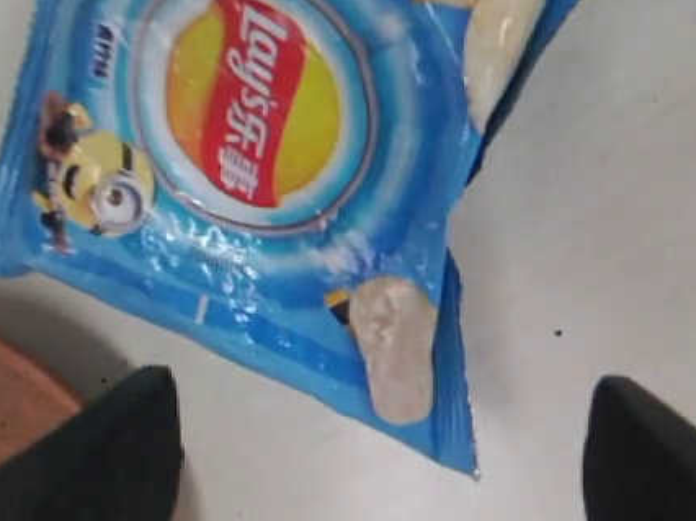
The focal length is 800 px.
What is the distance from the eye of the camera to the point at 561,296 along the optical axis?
18.4 cm

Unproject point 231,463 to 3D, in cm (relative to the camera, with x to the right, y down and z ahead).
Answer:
(-3.0, 5.2, 20.9)

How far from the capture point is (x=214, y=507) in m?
0.21

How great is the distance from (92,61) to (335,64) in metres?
0.06

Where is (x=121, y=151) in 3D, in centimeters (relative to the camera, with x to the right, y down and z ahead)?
(-4.8, -2.3, 17.1)

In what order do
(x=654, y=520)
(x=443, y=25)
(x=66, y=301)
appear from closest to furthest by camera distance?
(x=654, y=520)
(x=443, y=25)
(x=66, y=301)

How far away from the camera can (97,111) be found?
170 mm

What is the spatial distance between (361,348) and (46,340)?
97 mm

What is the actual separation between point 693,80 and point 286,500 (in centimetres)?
13.8

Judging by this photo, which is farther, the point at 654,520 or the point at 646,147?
the point at 646,147

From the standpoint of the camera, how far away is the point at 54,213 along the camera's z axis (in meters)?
0.18

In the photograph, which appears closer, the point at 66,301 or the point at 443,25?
the point at 443,25

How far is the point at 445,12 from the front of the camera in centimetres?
13.9

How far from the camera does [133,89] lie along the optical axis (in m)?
0.17

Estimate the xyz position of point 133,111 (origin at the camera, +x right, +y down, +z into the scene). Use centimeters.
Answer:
(-4.5, -3.1, 16.8)

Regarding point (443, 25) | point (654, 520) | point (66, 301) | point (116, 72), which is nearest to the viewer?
point (654, 520)

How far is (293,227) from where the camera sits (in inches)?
6.48

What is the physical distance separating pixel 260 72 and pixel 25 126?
0.07 metres

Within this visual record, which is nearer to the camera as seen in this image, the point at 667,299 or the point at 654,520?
the point at 654,520

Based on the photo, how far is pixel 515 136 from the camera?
18.2cm

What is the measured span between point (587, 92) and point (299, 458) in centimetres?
11.2

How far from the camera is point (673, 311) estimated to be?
179 millimetres

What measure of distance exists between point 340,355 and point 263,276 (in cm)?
2.3
